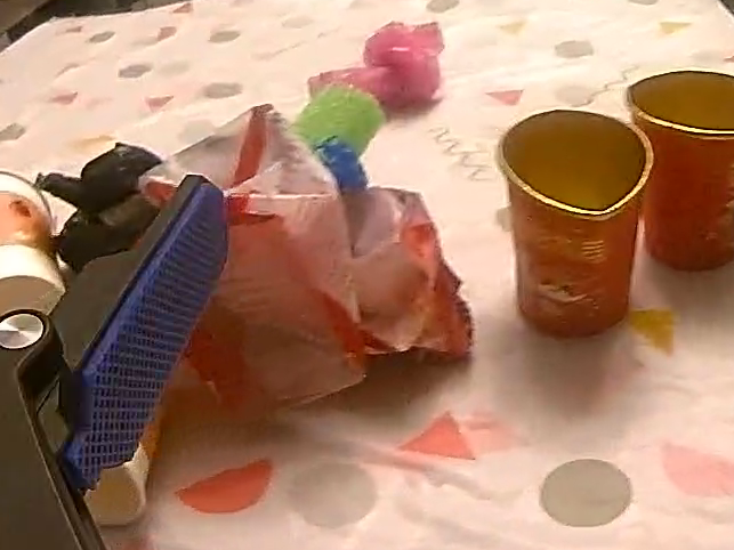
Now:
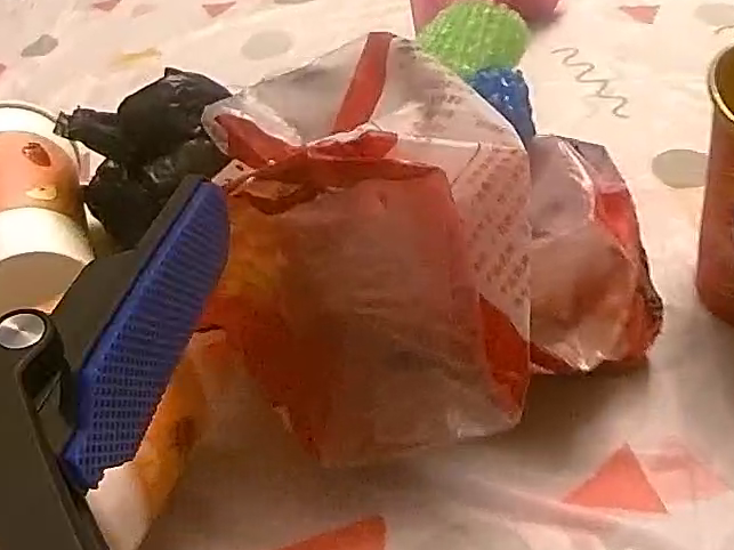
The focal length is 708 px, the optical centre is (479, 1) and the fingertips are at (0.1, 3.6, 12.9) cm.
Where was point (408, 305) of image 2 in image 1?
[281, 307]
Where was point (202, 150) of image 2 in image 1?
[143, 202]
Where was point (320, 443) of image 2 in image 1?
[233, 405]
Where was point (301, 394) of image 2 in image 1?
[221, 371]
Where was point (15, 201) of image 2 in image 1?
[5, 240]
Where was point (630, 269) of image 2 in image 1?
[428, 279]
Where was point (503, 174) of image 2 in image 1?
[324, 215]
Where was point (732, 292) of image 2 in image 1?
[534, 303]
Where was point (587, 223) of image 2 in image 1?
[395, 245]
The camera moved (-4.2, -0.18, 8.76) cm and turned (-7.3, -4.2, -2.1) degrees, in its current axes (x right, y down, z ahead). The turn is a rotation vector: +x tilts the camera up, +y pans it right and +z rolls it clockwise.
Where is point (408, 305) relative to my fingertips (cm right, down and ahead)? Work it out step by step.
Match in image 1: (281, 307)
Lens distortion: too large to triangulate
Estimated depth ≈ 14.8 cm
Right of the camera ≈ -1.6 cm
Down from the camera ≈ 6.8 cm
From the fingertips = (right, down, depth) − fingertips = (-1.6, 6.8, 14.8) − (0.1, 3.6, 12.9) = (-1.7, 3.2, 1.9) cm
Between the fingers? no
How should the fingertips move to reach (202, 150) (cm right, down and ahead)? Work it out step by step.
Match in image 1: (143, 202)
Lens distortion: too large to triangulate
Estimated depth ≈ 23.3 cm
Right of the camera ≈ -9.8 cm
Down from the camera ≈ 5.3 cm
From the fingertips = (right, down, depth) − fingertips = (-9.8, 5.3, 23.3) − (0.1, 3.6, 12.9) = (-9.9, 1.7, 10.4) cm
Between the fingers? no
